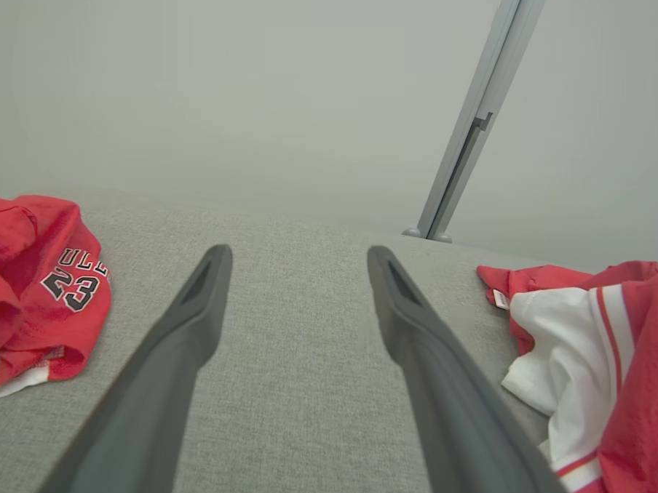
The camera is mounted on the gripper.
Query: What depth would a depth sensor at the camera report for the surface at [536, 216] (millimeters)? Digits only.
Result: 771
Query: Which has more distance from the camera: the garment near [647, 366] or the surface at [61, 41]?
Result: surface at [61, 41]
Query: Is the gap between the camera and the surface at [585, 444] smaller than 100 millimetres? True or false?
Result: false
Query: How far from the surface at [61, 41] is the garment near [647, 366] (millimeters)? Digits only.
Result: 871
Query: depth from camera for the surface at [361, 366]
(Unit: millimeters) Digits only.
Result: 262
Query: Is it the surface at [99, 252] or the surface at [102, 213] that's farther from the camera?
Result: surface at [102, 213]
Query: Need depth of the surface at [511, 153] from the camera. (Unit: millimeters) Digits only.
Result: 702
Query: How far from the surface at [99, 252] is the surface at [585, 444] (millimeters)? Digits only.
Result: 376
